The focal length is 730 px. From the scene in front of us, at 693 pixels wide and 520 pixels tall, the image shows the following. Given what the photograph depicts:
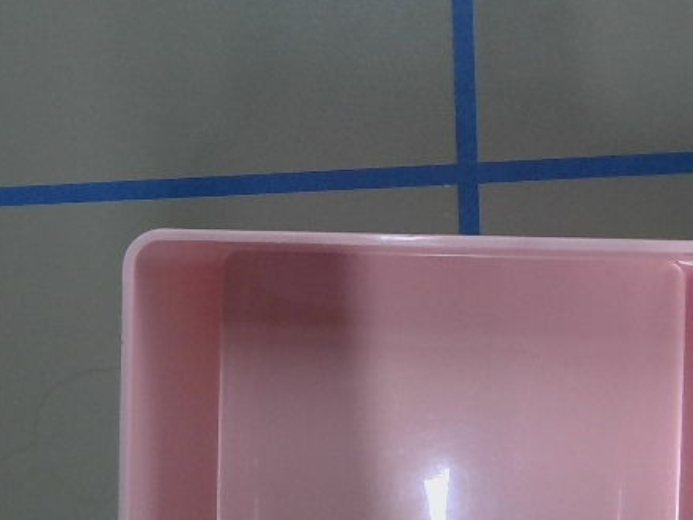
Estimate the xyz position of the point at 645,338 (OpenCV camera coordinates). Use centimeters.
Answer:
(14.0, 3.7, 34.9)

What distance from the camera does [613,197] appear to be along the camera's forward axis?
1.149ft

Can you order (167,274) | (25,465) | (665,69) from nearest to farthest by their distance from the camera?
(167,274) < (665,69) < (25,465)

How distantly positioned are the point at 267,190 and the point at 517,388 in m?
0.156

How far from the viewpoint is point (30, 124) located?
374mm

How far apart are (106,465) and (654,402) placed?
276 millimetres

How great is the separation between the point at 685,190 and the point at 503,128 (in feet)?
0.293

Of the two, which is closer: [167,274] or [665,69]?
[167,274]

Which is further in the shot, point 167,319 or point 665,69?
point 665,69

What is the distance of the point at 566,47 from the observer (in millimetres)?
348

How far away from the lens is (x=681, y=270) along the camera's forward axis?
34.5 cm

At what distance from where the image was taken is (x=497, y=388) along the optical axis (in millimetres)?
357

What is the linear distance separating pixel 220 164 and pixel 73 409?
15.1 cm

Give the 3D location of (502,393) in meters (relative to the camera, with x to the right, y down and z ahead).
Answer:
(0.075, 0.064, 0.357)

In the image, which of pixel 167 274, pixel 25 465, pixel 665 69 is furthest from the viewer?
pixel 25 465

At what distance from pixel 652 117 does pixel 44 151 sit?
30.5 cm

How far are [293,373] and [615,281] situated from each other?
0.161 metres

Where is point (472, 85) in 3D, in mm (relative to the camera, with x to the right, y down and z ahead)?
(61, -85, 353)

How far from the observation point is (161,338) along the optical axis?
298 millimetres

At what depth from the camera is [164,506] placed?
12.16 inches

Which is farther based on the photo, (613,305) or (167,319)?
(613,305)

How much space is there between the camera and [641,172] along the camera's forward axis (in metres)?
0.348

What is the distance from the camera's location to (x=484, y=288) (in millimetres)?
355
